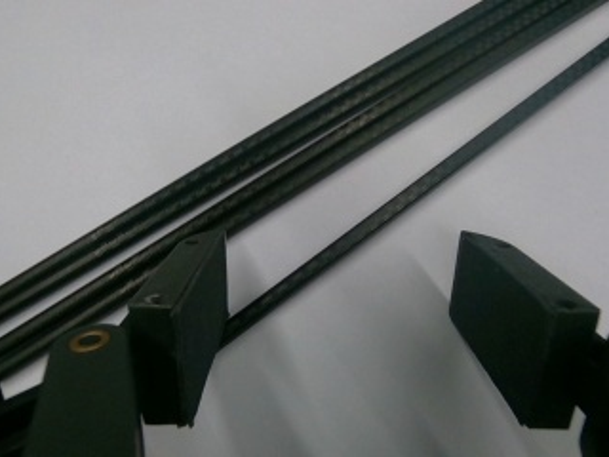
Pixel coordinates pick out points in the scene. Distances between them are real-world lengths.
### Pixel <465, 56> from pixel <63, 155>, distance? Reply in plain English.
It comes to 13.8 cm.

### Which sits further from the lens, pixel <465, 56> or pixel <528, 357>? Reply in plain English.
My answer is pixel <465, 56>.

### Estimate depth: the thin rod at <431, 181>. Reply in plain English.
12.4 cm, roughly.

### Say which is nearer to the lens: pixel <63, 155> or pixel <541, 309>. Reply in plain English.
Closer: pixel <541, 309>

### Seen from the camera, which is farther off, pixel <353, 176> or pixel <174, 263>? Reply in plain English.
Pixel <353, 176> is further.

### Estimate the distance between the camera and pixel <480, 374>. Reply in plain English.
10.1 cm.

